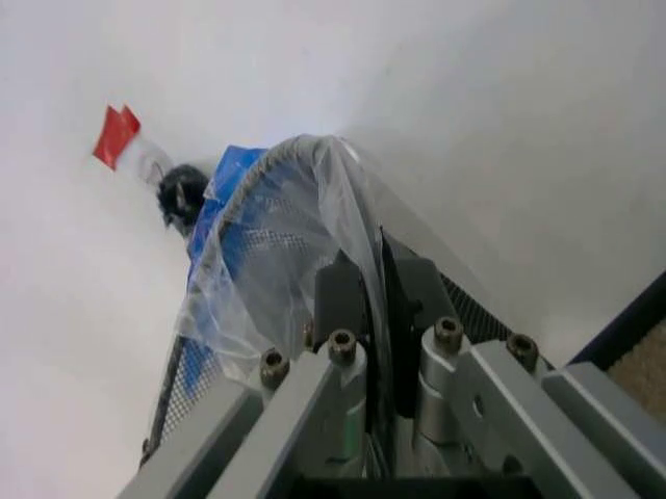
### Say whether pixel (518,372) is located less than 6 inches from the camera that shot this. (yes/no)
Yes

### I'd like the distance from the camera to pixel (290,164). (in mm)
167

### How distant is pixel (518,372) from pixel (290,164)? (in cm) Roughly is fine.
12

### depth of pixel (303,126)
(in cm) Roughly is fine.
37

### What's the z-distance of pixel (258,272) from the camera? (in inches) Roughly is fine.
9

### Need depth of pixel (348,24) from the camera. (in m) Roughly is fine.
0.34

